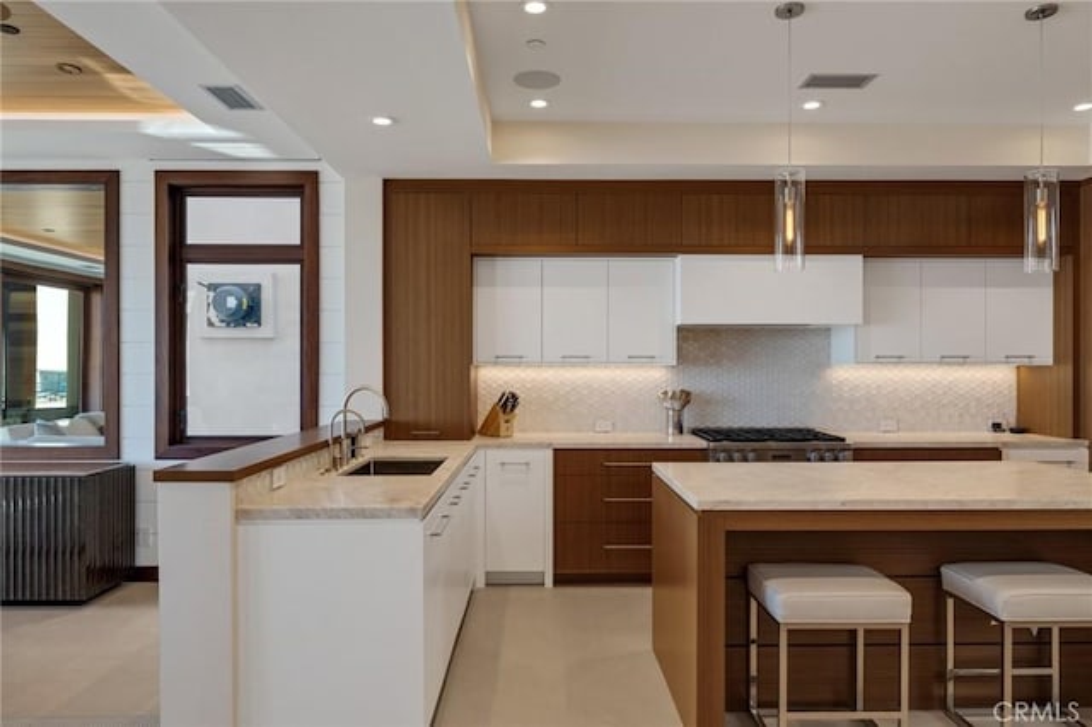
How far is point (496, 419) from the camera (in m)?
4.76
